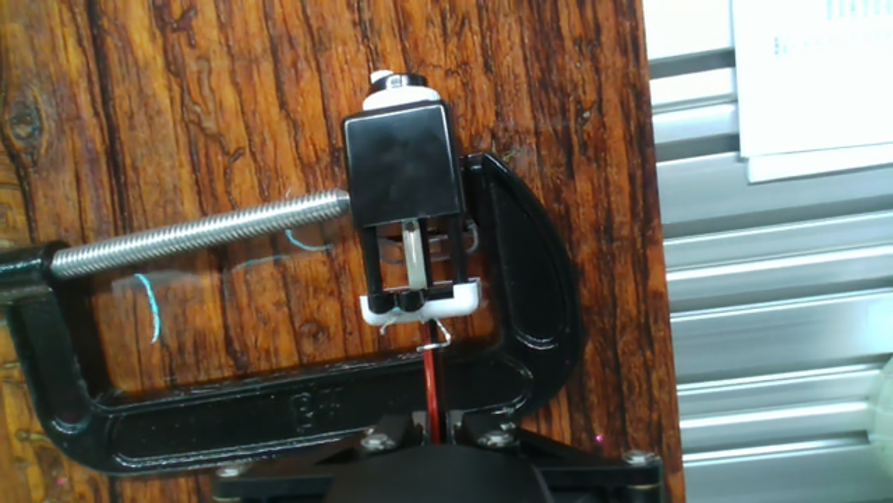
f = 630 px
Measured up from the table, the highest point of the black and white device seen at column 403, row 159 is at 9.7 cm.
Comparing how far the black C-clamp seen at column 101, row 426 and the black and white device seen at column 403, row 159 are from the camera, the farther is the black C-clamp.
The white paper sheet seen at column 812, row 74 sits 29.9 cm from the camera.
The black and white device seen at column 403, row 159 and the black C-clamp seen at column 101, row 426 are 23.7 cm apart.
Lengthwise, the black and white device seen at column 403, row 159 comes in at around 9.9 cm.
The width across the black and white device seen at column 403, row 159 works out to 4.3 cm.
